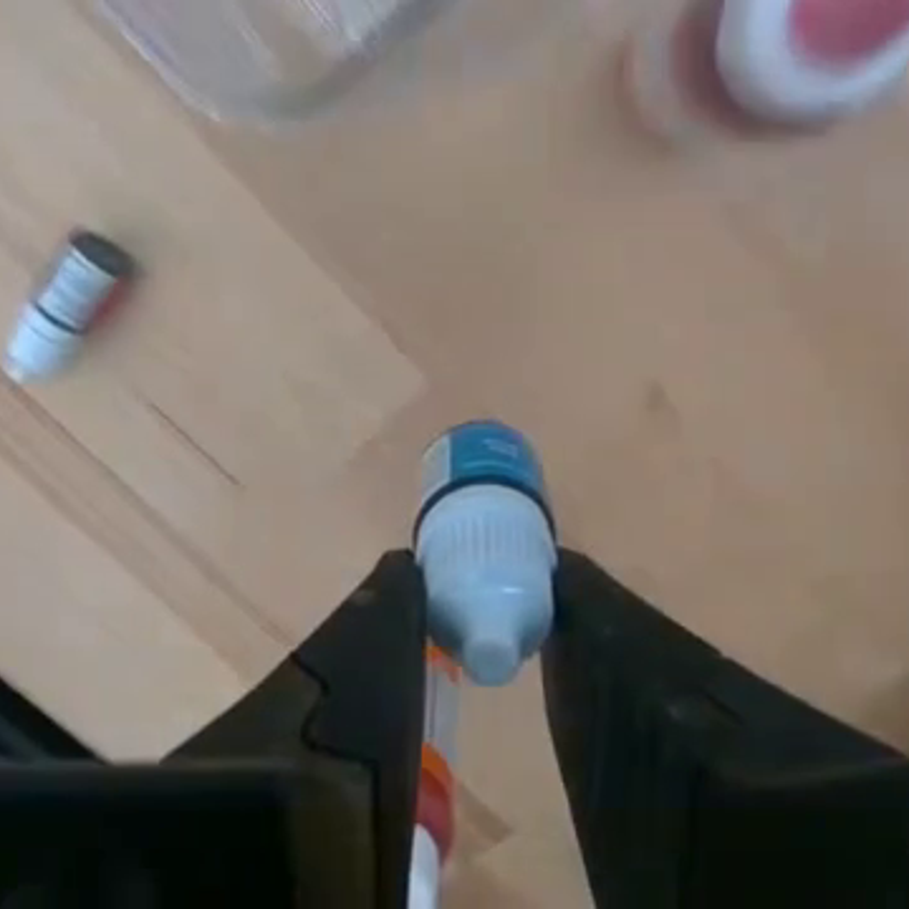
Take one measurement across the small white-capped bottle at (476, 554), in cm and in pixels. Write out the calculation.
Actual size ≈ 1.7 cm
Edge pixels: (420, 565), (555, 541)
Apparent size = √((555 - 420)² + (565 - 541)²) = 137 px
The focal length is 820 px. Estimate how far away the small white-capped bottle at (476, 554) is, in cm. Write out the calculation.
Distance = focal length × actual size / apparent size = 820 × 1.7 / 137 = 10.2 cm
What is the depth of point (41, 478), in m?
0.26
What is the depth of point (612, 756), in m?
0.07
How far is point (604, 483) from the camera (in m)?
0.25
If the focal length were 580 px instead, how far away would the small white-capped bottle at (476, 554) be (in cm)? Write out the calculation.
Distance = focal length × actual size / apparent size = 580 × 1.7 / 137 = 7.2 cm
